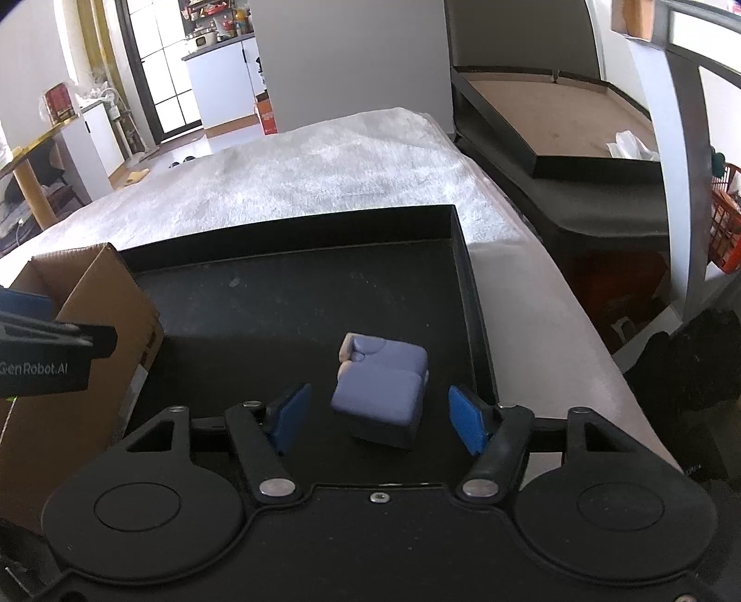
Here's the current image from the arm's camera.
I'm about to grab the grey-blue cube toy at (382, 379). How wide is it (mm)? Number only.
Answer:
39
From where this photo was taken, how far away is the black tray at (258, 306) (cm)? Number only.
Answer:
24.8
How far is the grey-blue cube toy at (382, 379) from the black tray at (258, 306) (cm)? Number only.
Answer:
13.5
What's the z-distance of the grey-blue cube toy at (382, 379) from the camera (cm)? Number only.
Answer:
15.4
